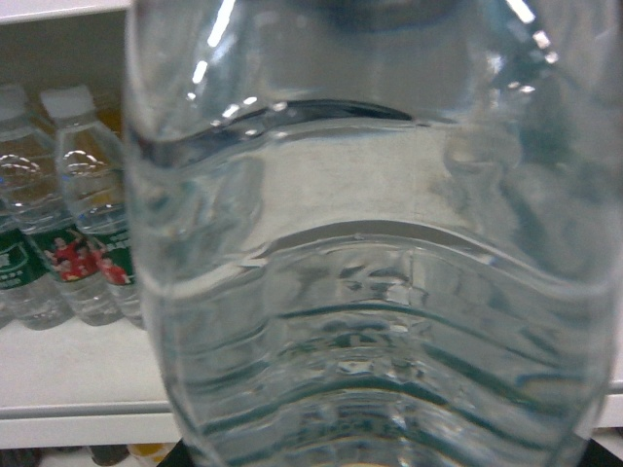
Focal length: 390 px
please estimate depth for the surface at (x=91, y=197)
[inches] That's 12.1 in.
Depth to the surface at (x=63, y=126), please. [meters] The camera is 0.292 m from the surface at (x=63, y=126).
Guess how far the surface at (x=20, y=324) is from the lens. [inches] Looks like 16.5 in.
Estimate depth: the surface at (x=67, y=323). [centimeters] I'd estimate 41.1 cm.
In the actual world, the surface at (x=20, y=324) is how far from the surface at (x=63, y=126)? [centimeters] About 25.3 cm apart.
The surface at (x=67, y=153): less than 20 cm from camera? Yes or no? No
